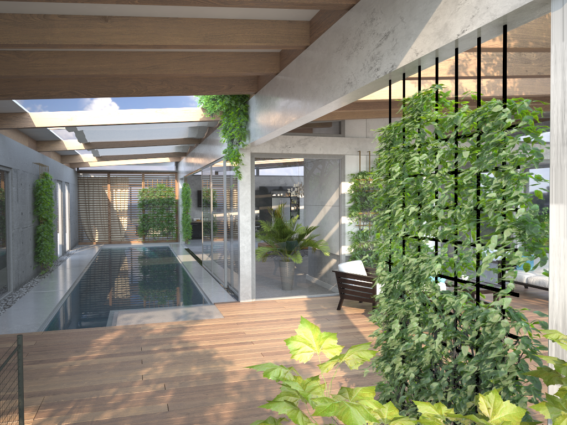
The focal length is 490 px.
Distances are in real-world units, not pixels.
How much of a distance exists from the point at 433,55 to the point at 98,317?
22.5 feet

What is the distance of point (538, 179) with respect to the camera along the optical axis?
243cm

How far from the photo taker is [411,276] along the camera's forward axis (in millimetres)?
3252

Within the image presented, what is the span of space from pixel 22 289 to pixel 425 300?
936 cm

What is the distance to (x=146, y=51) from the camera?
5728mm

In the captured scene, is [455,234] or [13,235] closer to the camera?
[455,234]

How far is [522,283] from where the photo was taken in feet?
29.8

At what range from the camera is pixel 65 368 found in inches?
209

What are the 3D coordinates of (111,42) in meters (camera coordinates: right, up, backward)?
(-1.60, 1.58, -4.56)

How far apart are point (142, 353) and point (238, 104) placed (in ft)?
13.1

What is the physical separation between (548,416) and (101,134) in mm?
11740

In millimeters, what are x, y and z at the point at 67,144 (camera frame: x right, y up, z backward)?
(-5675, 1795, -12887)

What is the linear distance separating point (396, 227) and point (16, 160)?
909 cm

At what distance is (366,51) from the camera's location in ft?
12.6

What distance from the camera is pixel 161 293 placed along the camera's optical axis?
1001 centimetres

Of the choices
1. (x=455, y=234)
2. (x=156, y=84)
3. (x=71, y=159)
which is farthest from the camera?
(x=71, y=159)

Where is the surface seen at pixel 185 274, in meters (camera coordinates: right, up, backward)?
(-2.51, -1.59, -12.62)

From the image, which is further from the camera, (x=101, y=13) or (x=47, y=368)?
(x=47, y=368)

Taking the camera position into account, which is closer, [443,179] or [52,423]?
[443,179]

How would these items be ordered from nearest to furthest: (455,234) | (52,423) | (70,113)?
1. (455,234)
2. (52,423)
3. (70,113)

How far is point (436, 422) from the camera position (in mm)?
1593

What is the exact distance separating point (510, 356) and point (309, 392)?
4.95 feet

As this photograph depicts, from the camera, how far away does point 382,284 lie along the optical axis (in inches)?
144
